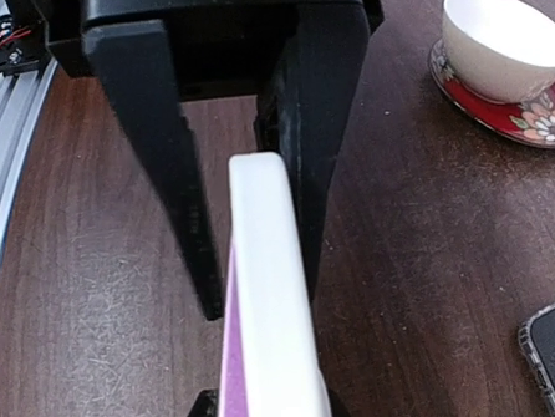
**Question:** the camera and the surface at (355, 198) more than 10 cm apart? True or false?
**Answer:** true

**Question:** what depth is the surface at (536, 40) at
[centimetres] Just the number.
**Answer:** 30.3

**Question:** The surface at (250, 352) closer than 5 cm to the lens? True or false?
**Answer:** false

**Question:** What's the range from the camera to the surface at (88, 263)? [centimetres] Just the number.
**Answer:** 24.0

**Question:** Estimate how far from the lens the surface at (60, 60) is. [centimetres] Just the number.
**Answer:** 11.2

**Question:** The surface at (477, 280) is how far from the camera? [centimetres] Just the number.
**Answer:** 23.7

